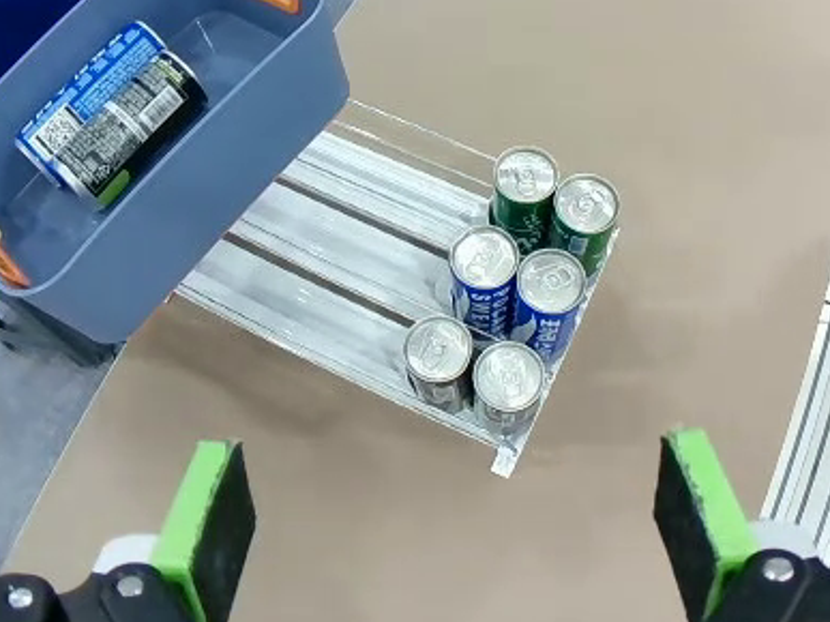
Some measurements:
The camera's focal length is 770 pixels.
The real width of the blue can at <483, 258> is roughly 4 cm.
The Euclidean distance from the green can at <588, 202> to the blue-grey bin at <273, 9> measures 28 cm.
